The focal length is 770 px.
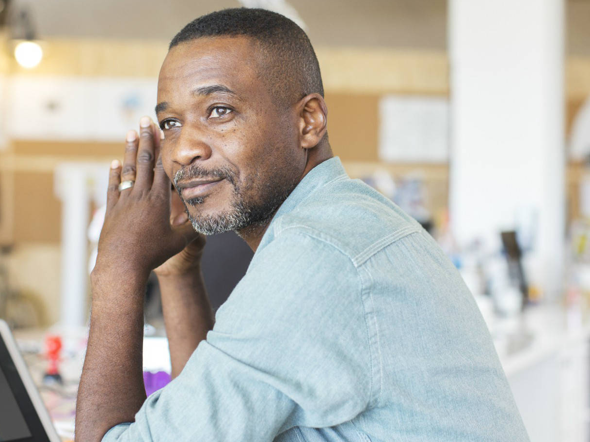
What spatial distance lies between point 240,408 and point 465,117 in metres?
4.32

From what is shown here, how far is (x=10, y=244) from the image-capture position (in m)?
7.31

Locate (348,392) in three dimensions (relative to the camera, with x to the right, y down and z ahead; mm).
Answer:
(50, 158, 705)

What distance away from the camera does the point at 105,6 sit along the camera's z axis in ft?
22.5

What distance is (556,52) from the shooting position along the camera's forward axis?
4.36 meters

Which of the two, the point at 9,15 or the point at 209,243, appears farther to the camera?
the point at 9,15

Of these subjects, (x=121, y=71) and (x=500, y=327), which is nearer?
(x=500, y=327)

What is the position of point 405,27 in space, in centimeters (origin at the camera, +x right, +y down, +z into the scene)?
(97, -171, 679)

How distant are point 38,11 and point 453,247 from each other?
470cm

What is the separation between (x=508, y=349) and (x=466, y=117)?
300 cm

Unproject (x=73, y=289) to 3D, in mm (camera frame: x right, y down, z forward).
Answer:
(-1285, 397, 4447)

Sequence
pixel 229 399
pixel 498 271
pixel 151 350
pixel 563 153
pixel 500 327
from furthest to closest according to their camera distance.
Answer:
pixel 563 153 > pixel 498 271 > pixel 500 327 > pixel 151 350 > pixel 229 399

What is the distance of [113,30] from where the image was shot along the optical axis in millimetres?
7132

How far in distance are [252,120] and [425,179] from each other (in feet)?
21.3

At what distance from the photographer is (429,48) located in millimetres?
7185

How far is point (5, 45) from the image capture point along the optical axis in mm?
7311

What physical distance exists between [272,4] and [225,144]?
447cm

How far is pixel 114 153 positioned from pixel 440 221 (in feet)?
11.0

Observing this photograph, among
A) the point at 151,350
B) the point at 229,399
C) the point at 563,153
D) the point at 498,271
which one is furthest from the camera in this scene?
the point at 563,153

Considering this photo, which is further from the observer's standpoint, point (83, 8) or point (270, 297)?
point (83, 8)

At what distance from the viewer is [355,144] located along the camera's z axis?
23.9ft

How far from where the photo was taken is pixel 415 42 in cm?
709

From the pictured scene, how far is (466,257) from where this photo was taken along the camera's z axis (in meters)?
3.90
